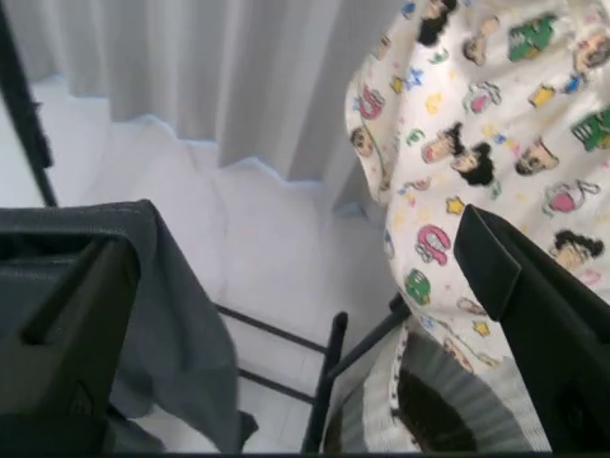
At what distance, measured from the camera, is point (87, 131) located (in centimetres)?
138.3

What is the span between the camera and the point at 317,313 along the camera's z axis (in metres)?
1.23

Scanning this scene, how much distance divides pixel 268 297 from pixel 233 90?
62.8cm

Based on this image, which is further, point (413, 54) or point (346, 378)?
point (346, 378)

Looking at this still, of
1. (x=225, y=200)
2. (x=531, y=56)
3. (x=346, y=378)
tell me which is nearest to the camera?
(x=531, y=56)

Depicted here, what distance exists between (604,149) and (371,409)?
566 mm

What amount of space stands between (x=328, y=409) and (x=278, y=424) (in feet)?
0.46

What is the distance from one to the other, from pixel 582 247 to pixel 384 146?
1.089 feet

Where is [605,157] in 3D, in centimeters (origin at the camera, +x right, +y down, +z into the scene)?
(26.0, -6.2, 37.3)

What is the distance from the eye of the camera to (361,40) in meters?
1.05

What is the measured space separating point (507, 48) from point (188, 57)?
1021 mm

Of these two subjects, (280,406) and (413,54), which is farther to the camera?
(280,406)

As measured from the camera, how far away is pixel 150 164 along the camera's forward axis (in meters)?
1.38

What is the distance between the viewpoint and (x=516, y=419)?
2.858 feet

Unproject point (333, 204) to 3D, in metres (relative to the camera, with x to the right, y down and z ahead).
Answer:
(0.092, -0.084, 1.412)

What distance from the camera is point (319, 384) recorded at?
3.693ft

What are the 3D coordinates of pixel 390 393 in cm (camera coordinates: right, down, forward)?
(14.0, 27.3, 69.0)

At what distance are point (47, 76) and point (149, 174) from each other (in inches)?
22.91

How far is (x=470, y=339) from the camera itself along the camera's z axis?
56.5 centimetres

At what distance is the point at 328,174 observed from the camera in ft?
4.64

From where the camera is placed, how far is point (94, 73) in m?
1.39

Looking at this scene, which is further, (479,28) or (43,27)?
(43,27)

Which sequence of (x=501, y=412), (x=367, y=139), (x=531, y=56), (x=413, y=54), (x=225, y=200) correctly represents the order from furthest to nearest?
(x=225, y=200)
(x=501, y=412)
(x=367, y=139)
(x=413, y=54)
(x=531, y=56)
